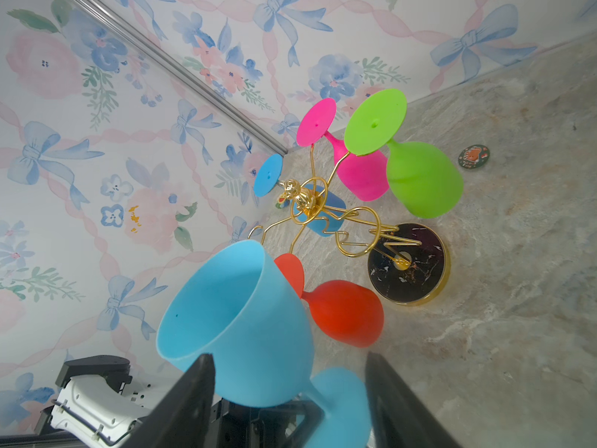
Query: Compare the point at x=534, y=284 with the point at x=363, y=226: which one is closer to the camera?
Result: The point at x=534, y=284 is closer.
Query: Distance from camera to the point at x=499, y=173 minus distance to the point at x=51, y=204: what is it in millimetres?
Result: My estimate is -135mm.
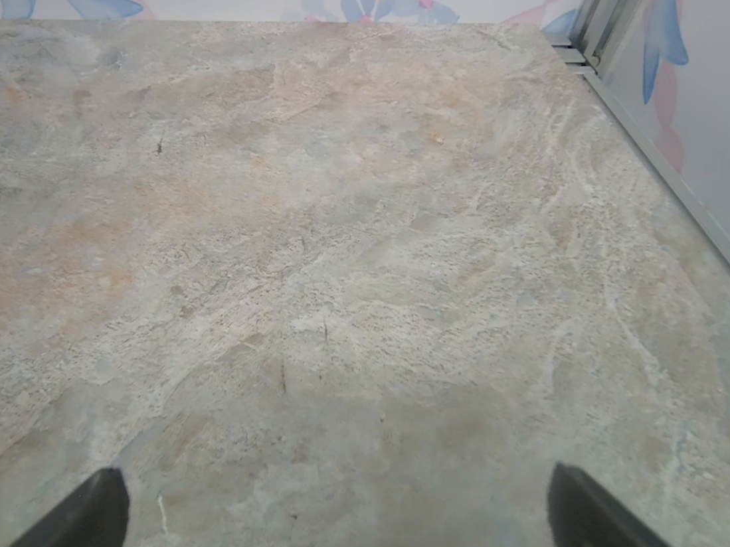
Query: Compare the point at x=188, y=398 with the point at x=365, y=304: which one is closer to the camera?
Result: The point at x=188, y=398 is closer.
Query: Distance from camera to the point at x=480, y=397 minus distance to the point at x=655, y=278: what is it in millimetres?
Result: My estimate is -50mm.
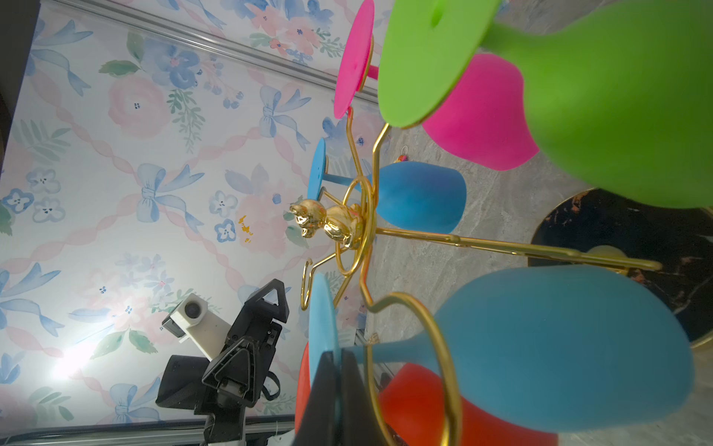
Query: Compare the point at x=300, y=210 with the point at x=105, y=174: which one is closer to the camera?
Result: The point at x=300, y=210 is closer.
